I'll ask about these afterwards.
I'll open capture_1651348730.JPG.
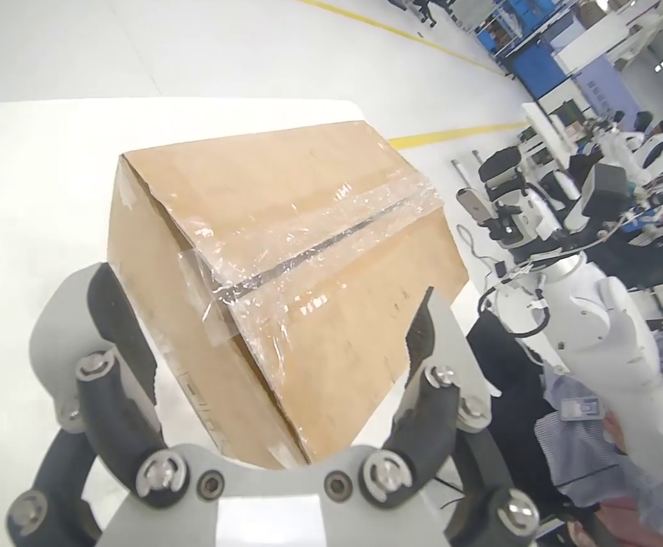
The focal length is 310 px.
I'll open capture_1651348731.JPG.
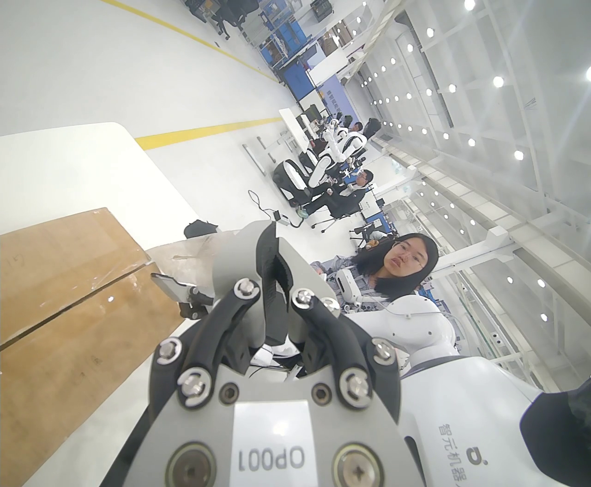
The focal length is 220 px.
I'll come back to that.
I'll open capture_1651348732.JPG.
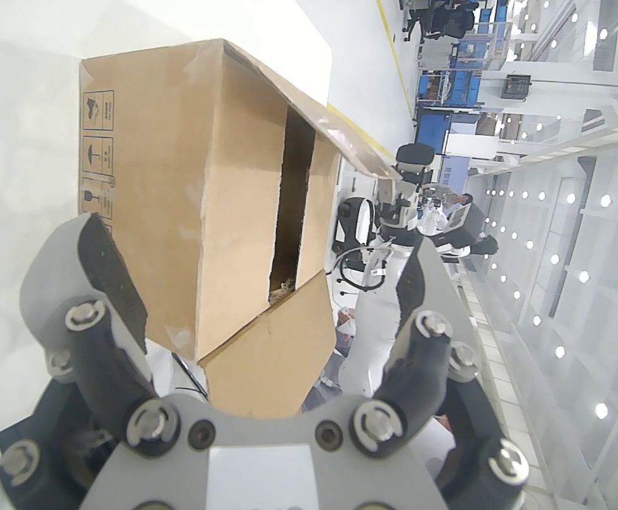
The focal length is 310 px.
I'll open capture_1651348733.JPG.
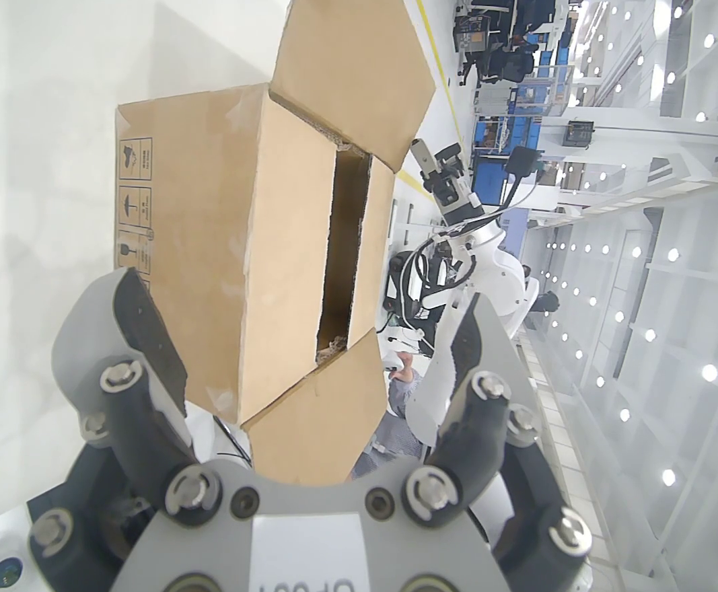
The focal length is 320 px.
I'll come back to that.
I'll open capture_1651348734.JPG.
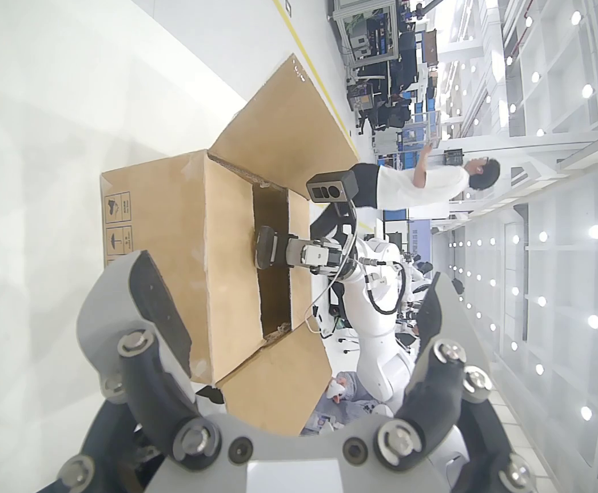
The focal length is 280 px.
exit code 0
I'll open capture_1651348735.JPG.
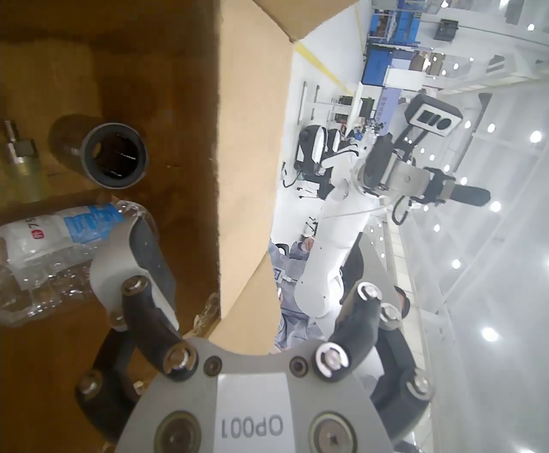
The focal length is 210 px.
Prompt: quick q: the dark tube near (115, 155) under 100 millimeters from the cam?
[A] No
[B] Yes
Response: [A]

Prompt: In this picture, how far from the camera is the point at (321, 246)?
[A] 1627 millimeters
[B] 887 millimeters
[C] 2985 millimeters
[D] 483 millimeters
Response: [D]

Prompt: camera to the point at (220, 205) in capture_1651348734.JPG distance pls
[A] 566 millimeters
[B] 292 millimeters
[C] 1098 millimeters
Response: [B]

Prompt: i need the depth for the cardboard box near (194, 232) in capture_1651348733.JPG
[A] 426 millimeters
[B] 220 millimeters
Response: [B]

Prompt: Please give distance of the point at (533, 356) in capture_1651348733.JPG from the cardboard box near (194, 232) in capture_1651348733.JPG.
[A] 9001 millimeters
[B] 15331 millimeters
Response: [A]

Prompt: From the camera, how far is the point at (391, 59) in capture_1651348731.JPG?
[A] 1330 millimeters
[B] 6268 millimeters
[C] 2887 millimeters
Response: [B]

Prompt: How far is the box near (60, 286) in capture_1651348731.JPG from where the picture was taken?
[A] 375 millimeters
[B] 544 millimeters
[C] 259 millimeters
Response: [C]

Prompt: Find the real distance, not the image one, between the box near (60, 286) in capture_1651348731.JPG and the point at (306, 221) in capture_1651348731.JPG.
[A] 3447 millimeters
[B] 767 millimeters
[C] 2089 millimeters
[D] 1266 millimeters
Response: [A]

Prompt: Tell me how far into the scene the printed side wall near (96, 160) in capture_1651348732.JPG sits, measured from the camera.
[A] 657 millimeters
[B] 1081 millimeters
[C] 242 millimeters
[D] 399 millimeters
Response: [C]

